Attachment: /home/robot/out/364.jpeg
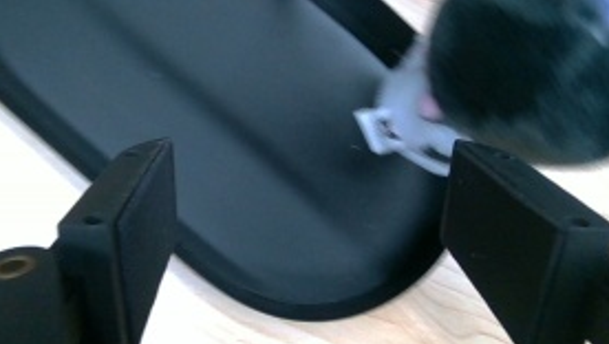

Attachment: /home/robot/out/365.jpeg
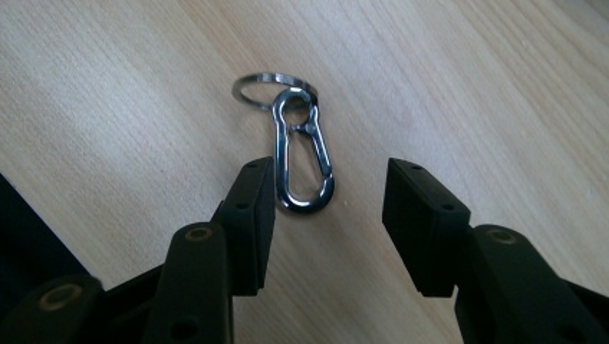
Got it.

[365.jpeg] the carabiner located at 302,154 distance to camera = 12 cm
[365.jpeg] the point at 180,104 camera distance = 12 cm
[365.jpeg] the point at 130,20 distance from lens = 12 cm
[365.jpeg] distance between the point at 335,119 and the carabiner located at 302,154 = 2 cm
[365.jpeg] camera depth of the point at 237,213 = 7 cm
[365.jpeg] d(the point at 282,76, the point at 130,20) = 6 cm
